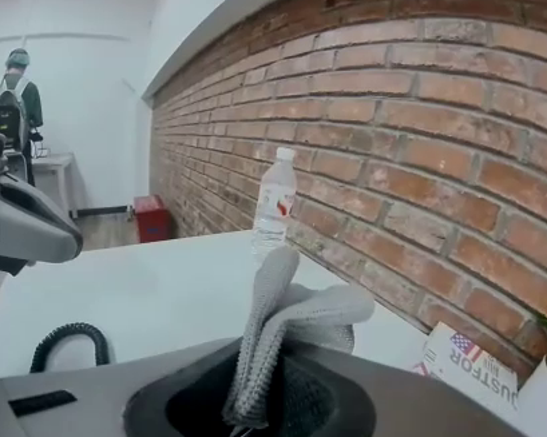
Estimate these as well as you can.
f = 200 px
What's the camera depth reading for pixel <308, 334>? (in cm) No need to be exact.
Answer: 9 cm.
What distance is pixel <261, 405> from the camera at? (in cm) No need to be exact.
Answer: 6 cm.
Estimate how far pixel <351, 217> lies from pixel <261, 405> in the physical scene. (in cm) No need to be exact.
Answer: 37 cm.
